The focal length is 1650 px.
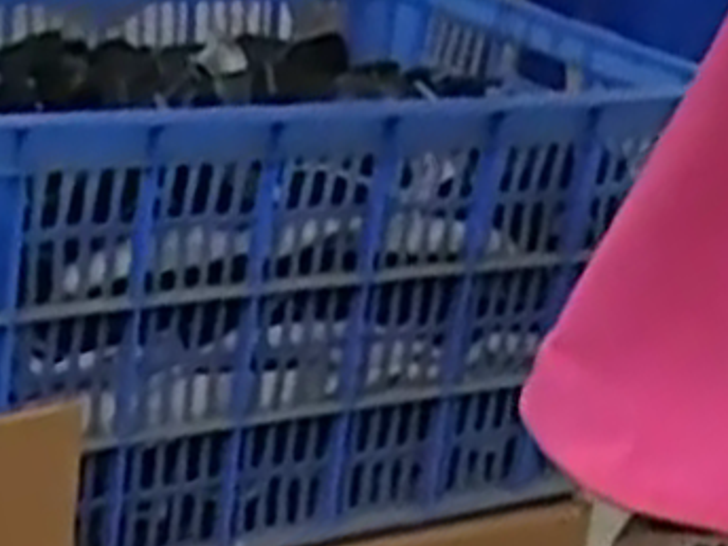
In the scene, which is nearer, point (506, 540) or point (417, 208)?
point (417, 208)

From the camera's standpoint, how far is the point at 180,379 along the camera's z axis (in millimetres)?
964

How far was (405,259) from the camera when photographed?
102.4 centimetres

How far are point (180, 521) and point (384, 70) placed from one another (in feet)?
1.355

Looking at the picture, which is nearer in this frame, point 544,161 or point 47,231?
point 47,231

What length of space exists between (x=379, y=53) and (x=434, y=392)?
0.323 meters

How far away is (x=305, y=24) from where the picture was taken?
1.344 metres

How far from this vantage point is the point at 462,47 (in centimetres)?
129.5

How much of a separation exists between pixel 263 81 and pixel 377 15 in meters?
0.216

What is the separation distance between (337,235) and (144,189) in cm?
14.2

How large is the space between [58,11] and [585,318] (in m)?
0.871

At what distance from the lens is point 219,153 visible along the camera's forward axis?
911mm

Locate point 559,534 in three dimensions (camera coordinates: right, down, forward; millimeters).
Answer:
(134, 180, 1161)

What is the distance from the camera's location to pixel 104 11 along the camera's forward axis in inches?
48.71

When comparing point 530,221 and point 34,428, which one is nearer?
point 34,428

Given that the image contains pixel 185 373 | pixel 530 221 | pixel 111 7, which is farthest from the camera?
pixel 111 7

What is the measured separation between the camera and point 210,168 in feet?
2.985

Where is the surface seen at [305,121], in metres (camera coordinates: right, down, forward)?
(-0.033, -0.086, 0.938)

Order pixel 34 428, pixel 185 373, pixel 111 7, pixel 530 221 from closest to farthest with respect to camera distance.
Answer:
pixel 34 428 < pixel 185 373 < pixel 530 221 < pixel 111 7

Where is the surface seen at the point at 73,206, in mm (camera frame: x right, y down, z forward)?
(-156, -36, 874)

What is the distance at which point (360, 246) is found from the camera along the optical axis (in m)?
1.001

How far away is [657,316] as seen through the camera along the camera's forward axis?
15.32 inches

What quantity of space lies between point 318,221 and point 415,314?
10.6 cm
